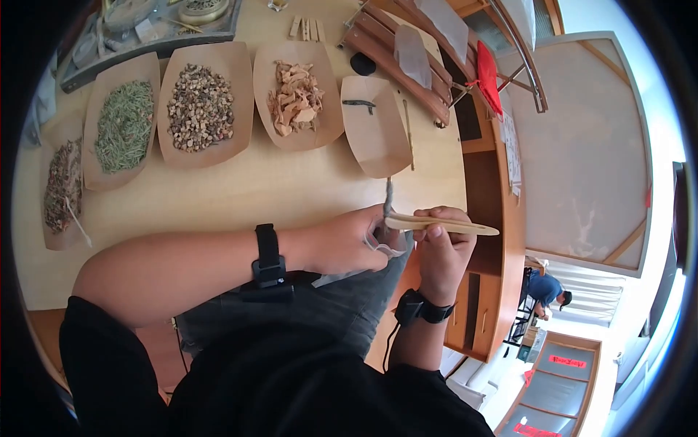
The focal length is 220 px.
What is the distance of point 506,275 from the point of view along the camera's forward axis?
2.250ft

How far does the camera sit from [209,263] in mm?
198

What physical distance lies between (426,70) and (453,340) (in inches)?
45.37

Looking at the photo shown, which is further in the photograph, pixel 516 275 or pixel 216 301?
pixel 516 275

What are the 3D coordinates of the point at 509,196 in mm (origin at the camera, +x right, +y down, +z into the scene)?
(555, -75, 640)

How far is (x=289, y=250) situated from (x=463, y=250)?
226mm

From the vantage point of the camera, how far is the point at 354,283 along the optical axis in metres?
0.507

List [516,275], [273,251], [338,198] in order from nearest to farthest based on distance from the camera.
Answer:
[273,251], [338,198], [516,275]

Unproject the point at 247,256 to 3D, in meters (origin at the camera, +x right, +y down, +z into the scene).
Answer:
(-0.105, 0.038, 0.205)

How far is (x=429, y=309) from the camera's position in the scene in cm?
32.5

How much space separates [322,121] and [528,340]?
289.7 cm

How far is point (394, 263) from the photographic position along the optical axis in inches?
21.19

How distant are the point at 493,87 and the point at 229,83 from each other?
1.544ft

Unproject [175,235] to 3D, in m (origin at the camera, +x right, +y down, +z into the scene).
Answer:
(-0.197, 0.019, 0.193)

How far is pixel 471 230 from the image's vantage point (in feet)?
0.861

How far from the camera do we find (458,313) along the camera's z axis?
881 mm

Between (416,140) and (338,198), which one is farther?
(416,140)

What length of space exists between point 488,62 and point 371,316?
632 millimetres

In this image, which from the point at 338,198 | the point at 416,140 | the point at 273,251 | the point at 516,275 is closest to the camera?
the point at 273,251

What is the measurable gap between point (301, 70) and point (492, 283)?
3.101 feet

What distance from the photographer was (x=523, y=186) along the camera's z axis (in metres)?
0.796

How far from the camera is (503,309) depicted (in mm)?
737

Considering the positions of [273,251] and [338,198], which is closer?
[273,251]
